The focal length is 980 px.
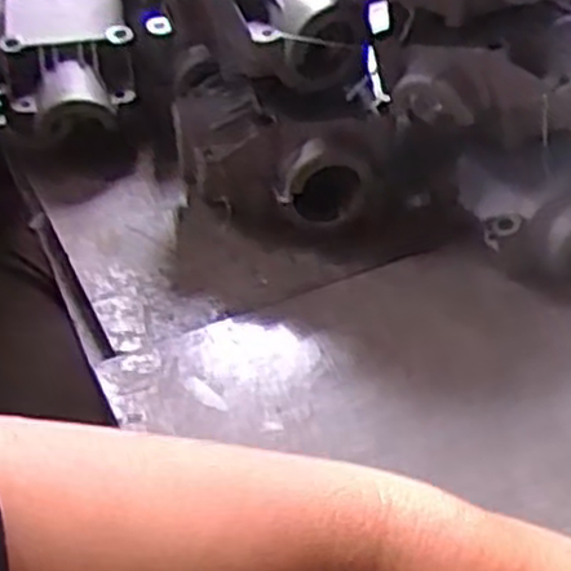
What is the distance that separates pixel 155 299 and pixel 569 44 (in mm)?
307

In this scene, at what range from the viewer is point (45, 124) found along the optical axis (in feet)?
2.290

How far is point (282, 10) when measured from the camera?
23.24 inches

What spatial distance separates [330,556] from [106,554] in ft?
0.194

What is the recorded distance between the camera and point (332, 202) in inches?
25.83

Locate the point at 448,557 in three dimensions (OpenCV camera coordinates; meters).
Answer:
(0.045, 0.074, 0.263)

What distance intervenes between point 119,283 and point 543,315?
27.6cm

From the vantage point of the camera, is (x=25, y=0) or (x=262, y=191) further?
(x=25, y=0)

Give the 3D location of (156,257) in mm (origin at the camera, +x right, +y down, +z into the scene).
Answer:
(-85, -18, 651)

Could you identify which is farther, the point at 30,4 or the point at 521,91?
the point at 30,4

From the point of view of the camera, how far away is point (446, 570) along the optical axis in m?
0.261

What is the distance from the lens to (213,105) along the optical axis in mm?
662

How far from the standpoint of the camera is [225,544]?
0.804ft

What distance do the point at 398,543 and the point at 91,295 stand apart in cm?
41.1

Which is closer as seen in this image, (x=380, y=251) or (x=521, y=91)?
(x=521, y=91)

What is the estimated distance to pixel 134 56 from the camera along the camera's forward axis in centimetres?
70.6

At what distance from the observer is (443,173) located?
0.689 meters

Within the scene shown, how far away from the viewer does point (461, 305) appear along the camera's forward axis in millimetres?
629

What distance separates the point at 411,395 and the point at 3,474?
39.2 cm

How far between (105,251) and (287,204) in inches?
4.97

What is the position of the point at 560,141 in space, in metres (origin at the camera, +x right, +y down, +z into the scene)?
(0.176, -0.092, 0.627)
